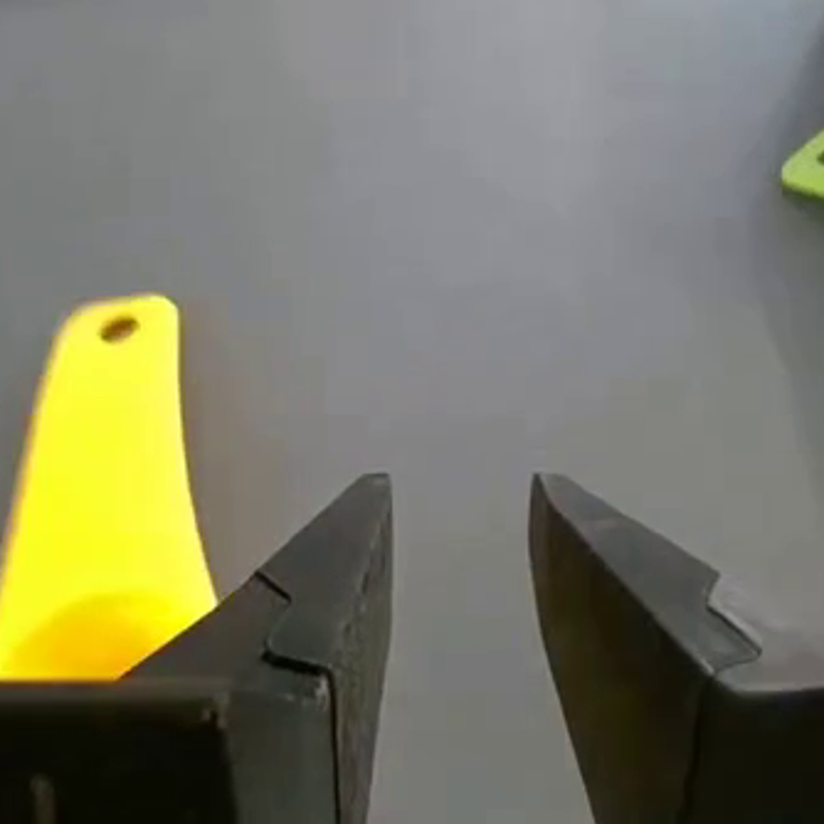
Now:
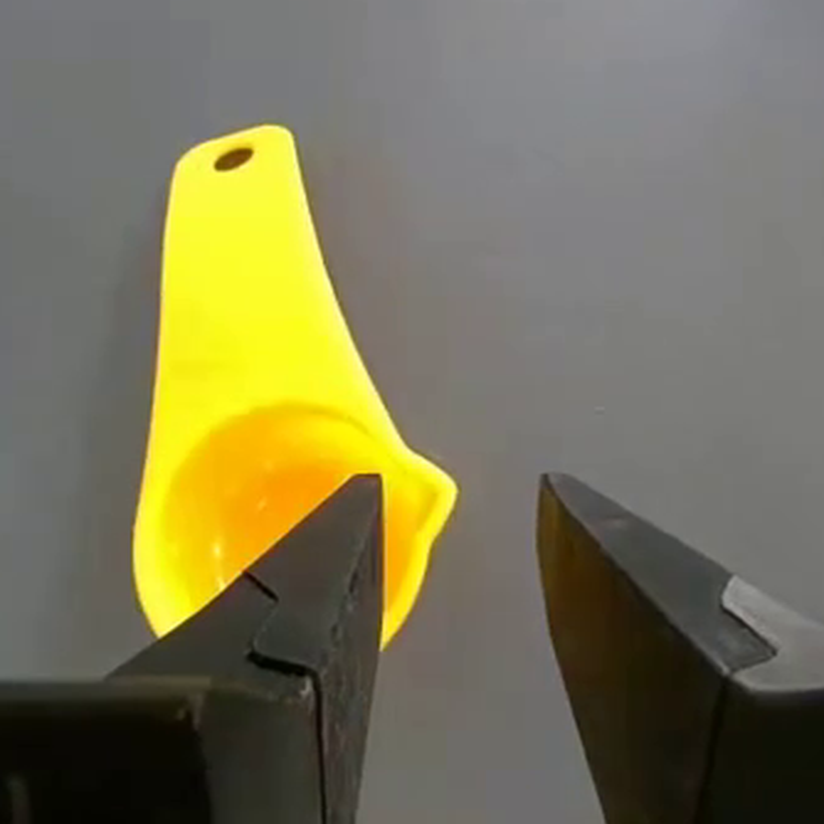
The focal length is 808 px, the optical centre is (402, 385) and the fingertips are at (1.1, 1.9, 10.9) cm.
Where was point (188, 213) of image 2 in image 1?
[68, 382]
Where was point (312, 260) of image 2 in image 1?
[174, 443]
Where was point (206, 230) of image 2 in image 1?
[83, 400]
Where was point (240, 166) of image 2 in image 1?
[124, 340]
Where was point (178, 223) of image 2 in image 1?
[57, 391]
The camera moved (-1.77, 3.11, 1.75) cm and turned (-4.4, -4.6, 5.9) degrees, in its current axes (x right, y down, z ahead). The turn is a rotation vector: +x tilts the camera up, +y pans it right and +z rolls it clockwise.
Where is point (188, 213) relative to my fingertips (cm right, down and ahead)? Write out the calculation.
In image 1: (68, 382)
Lens distortion: small
With the camera's turn undone = (68, 382) rotated by (4.4, 4.6, -5.9) degrees = (139, 351)
Parallax in y = 351 - 213 = 138 px
Pixels from centre = 351 - 385 = -34 px
Depth = (focal length * move down - pixels from centre * move ahead) / parallax = (808 * 3.11 - (-34) * 1.75) / 138 = (2512.88 - (-59.5)) / 138 = 2572.38 / 138 = 18.6 cm
Right of the camera = (x - centre x) * depth / focal length = (188 - 402) * 18.6 / 808 = -4.9 cm
Down from the camera = (y - centre y) * depth / focal length = (213 - 385) * 18.6 / 808 = -4.0 cm
Offset = (right, down, depth) - fingertips = (-4.9, -4.0, 18.6) - (1.1, 1.9, 10.9) = (-6.0, -5.9, 7.7) cm
Would closing now pinch that exact spot? no
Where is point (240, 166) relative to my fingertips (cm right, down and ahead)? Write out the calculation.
In image 1: (124, 340)
Lens distortion: small
With the camera's turn undone = (124, 340) rotated by (4.4, 4.6, -5.9) degrees = (187, 304)
Parallax in y = 304 - 166 = 138 px
Pixels from centre = 304 - 385 = -81 px
Depth = (focal length * move down - pixels from centre * move ahead) / parallax = (808 * 3.11 - (-81) * 1.75) / 138 = (2512.88 - (-141.75)) / 138 = 2654.63 / 138 = 19.2 cm
Right of the camera = (x - centre x) * depth / focal length = (240 - 402) * 19.2 / 808 = -3.8 cm
Down from the camera = (y - centre y) * depth / focal length = (166 - 385) * 19.2 / 808 = -5.2 cm
Offset = (right, down, depth) - fingertips = (-3.8, -5.2, 19.2) - (1.1, 1.9, 10.9) = (-4.9, -7.1, 8.3) cm
Would closing now pinch that exact spot? no
